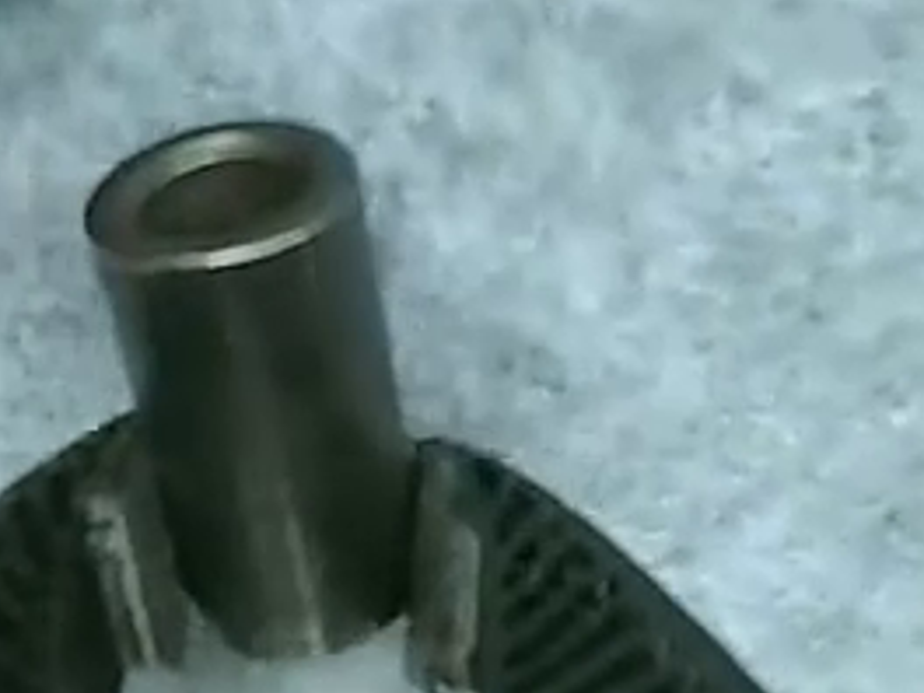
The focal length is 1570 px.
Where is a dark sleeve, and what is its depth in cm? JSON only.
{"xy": [246, 337], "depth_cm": 10.0}
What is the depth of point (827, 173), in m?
0.11
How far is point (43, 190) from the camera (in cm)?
11.7
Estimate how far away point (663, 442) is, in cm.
12.3
